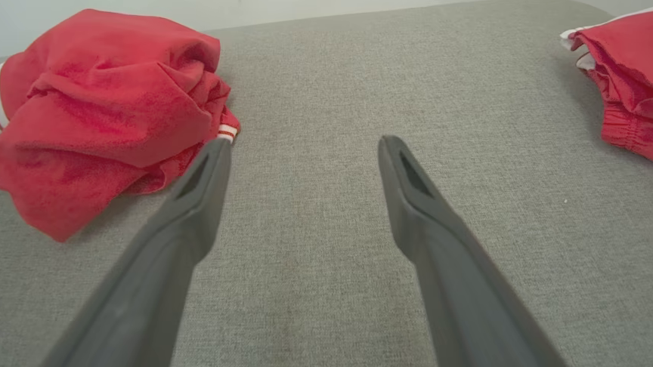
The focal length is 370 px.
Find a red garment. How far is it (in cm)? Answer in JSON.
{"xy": [106, 100], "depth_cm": 19.2}
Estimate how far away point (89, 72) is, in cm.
20.0
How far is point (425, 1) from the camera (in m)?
0.626
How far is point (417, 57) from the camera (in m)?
0.337
